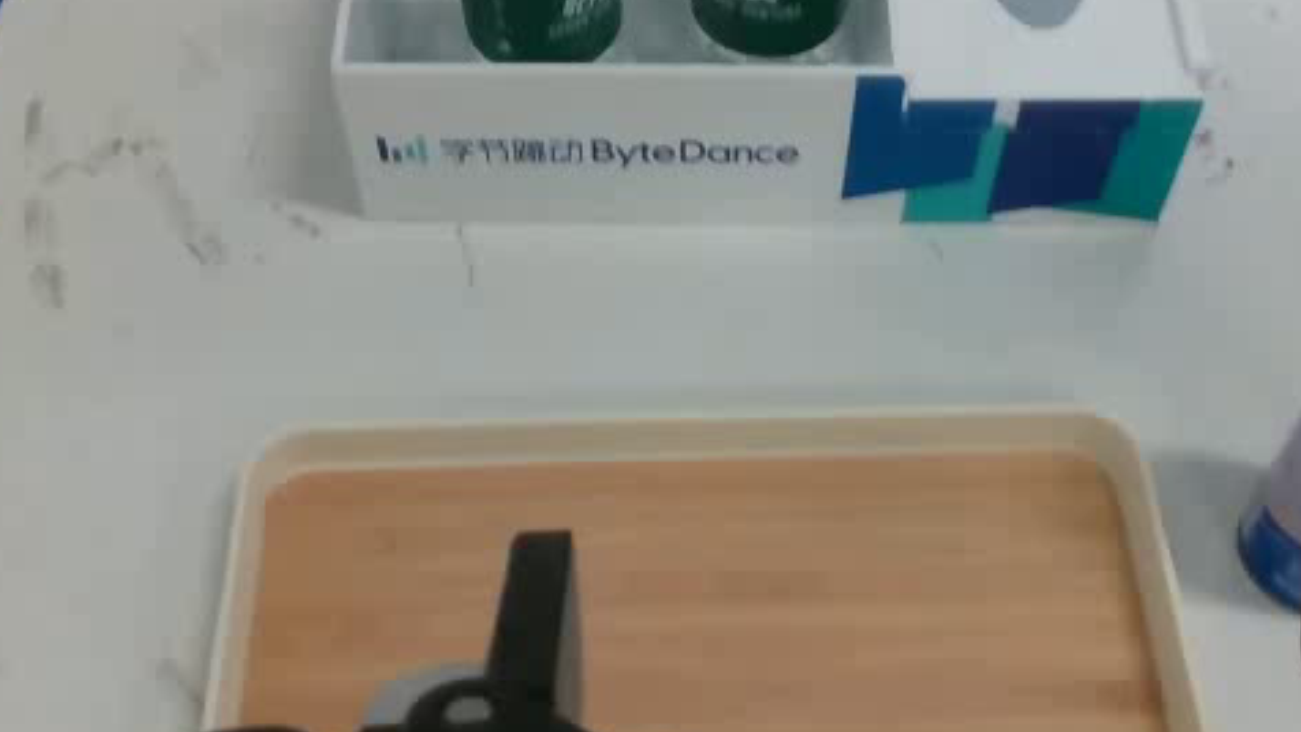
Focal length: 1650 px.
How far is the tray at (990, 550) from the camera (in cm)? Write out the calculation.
Actual size ≈ 27.5 cm
Edges: (215, 641), (1177, 620)
Size in pixels = √((1177 - 215)² + (641 - 620)²) = 962 px
Depth = focal length · actual size / size in pixels = 1650 · 27.5 / 962 = 47.2 cm
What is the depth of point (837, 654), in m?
0.48
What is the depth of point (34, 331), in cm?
56.1
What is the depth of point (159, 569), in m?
0.51
